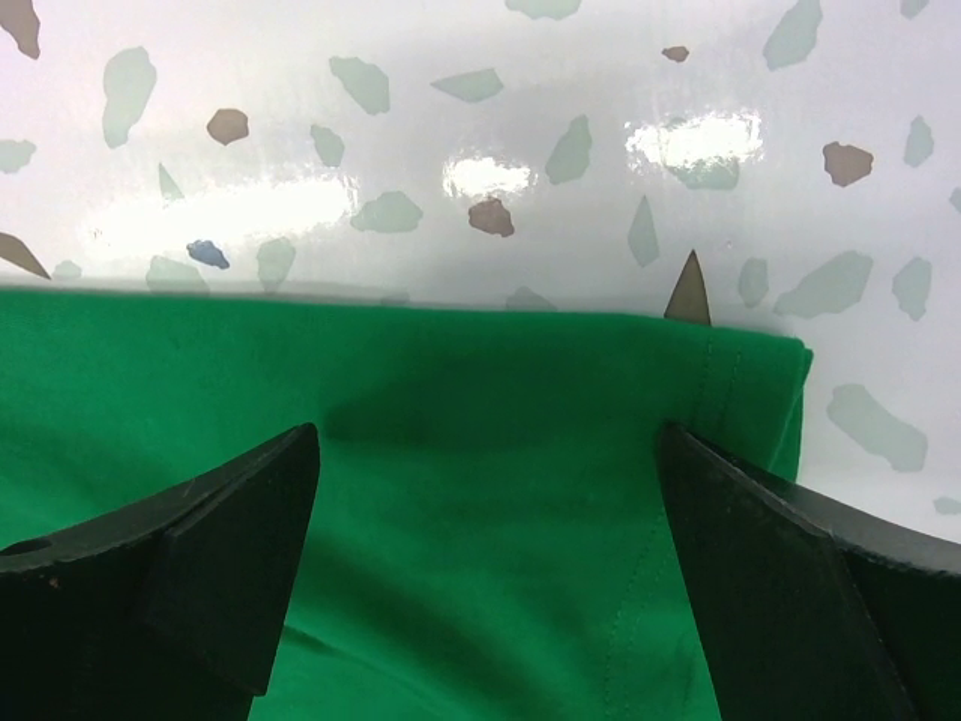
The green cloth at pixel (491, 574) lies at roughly 17.0 centimetres from the camera.
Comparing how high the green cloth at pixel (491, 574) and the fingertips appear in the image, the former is lower.
